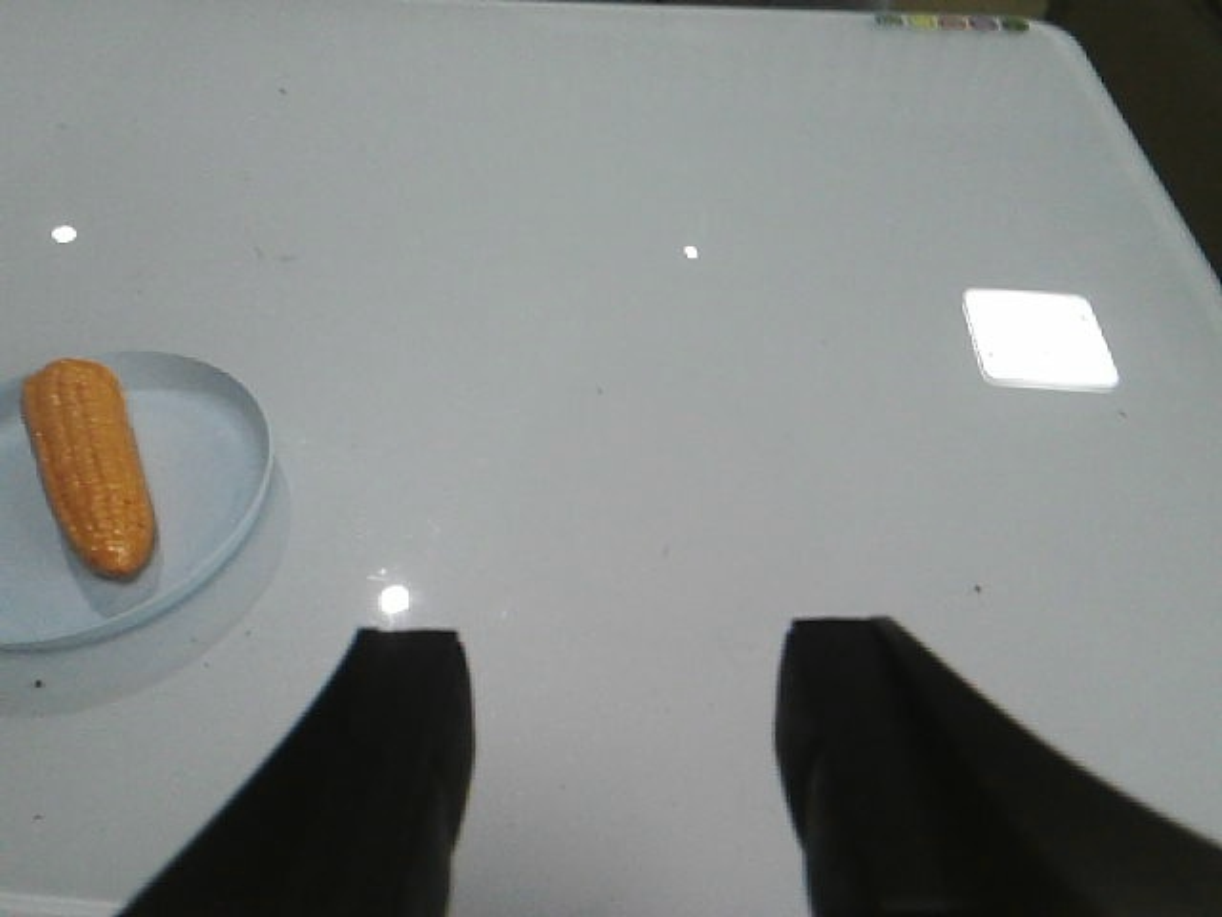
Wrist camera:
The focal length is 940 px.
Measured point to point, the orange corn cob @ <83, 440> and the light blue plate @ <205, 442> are 6.4 centimeters apart.
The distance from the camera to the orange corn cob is 45.9 centimeters.
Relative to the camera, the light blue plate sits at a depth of 51.3 centimeters.
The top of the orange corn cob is 4.3 centimeters above the tabletop.
